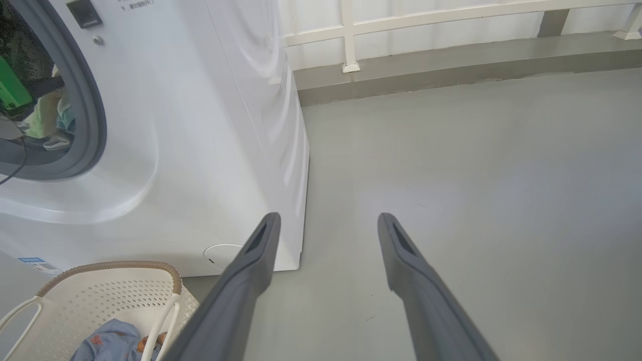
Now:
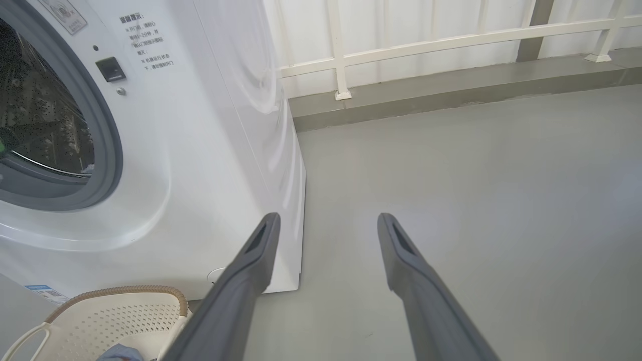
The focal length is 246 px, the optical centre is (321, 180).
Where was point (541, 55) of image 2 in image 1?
[565, 31]
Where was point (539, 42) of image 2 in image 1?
[564, 16]
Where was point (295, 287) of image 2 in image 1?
[295, 266]
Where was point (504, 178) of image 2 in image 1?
[520, 161]
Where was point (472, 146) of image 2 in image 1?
[487, 125]
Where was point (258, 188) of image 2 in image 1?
[256, 160]
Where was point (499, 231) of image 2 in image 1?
[512, 216]
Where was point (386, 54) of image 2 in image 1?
[400, 23]
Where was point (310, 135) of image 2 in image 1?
[315, 110]
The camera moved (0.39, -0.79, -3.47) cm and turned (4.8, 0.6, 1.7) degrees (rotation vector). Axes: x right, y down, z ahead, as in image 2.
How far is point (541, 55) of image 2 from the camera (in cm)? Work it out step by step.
Same point in image 1: (565, 31)
Lens distortion: too large to triangulate
Estimated depth ≈ 105.8 cm
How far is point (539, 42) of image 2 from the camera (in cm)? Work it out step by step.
Same point in image 1: (564, 16)
Lens distortion: too large to triangulate
Estimated depth ≈ 103.2 cm
